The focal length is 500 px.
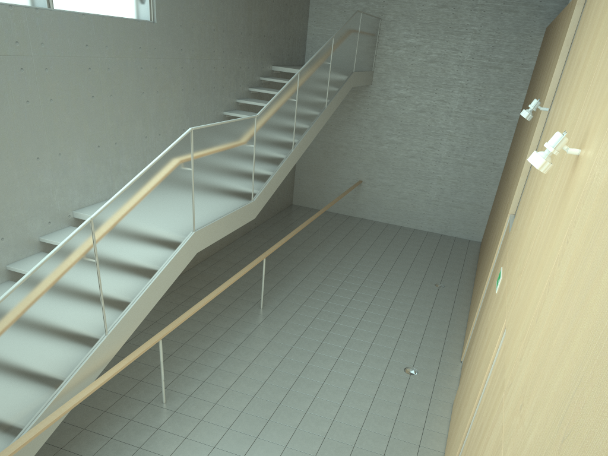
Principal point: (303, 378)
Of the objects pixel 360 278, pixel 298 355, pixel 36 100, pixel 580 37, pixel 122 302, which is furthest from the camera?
pixel 360 278

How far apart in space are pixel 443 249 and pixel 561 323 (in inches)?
385

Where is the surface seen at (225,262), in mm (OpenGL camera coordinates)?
(-1413, 2115, -9129)

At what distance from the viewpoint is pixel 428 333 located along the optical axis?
7.59m

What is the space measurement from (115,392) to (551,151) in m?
4.77

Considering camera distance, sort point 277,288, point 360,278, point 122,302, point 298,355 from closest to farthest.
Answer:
point 122,302
point 298,355
point 277,288
point 360,278

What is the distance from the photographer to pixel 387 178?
11.7 meters

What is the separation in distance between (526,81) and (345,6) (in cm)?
396

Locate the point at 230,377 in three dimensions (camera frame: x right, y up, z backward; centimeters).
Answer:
(-89, 2, -611)

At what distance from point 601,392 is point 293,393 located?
15.8 ft

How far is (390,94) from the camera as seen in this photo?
10812 mm

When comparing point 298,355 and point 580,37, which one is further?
point 298,355

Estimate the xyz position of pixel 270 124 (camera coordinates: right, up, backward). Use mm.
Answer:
(-435, 3302, -6541)

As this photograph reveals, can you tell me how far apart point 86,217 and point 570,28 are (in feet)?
17.6

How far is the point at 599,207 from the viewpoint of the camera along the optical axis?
1749mm

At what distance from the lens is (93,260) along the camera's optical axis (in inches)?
159

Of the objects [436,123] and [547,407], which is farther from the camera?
[436,123]

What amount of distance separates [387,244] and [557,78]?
19.1ft

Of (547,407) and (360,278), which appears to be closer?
(547,407)

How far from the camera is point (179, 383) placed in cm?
590

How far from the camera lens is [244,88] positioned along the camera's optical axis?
8811mm

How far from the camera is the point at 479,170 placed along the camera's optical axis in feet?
36.0

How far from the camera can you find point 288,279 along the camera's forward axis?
28.7 ft
